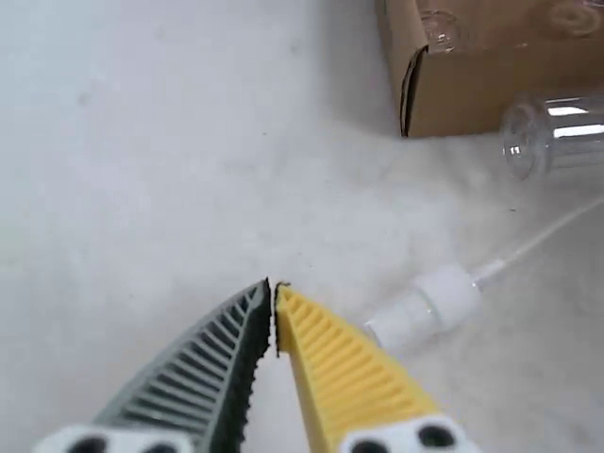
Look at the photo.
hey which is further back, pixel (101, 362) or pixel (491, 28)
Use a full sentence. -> Comparing pixel (101, 362) with pixel (491, 28), the object at greater depth is pixel (491, 28).
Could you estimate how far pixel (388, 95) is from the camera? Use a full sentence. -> In camera coordinates, pixel (388, 95) has a depth of 23.5 centimetres.
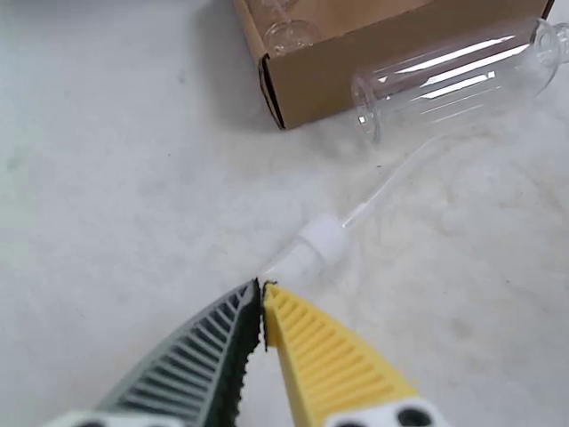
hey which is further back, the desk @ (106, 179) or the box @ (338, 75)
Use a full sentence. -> Comparing the desk @ (106, 179) with the box @ (338, 75), the object at greater depth is the desk.
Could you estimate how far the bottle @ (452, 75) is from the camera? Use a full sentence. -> In camera coordinates, the bottle @ (452, 75) has a depth of 22.2 centimetres.
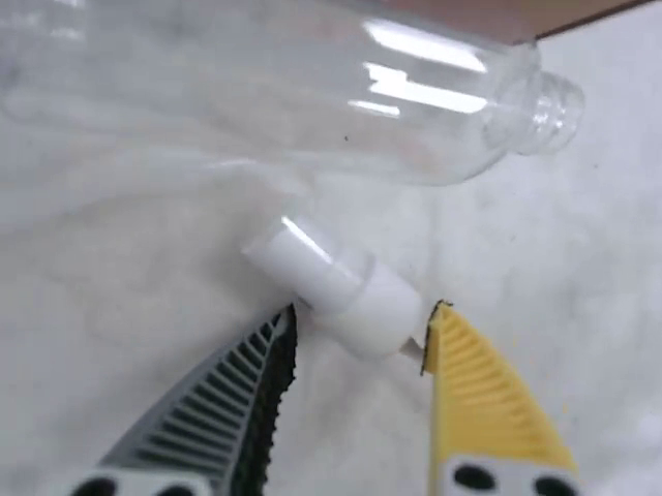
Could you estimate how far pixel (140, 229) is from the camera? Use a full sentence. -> In camera coordinates, pixel (140, 229) has a depth of 11.6 centimetres.
